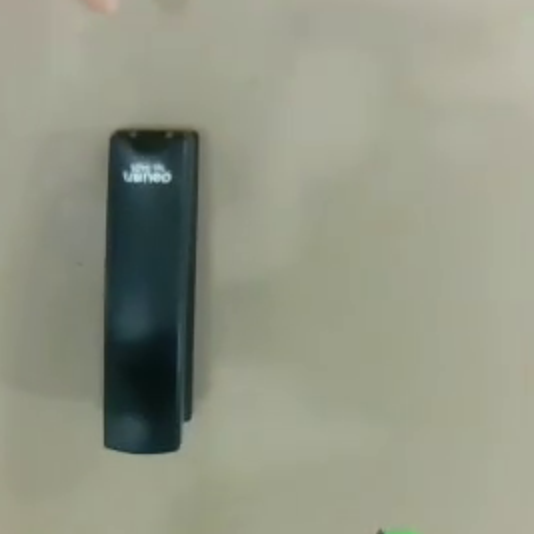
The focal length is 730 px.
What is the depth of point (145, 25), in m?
0.26
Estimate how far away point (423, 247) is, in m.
0.28
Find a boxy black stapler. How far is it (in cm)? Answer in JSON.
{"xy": [153, 191], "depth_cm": 24.0}
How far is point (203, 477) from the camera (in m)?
0.31
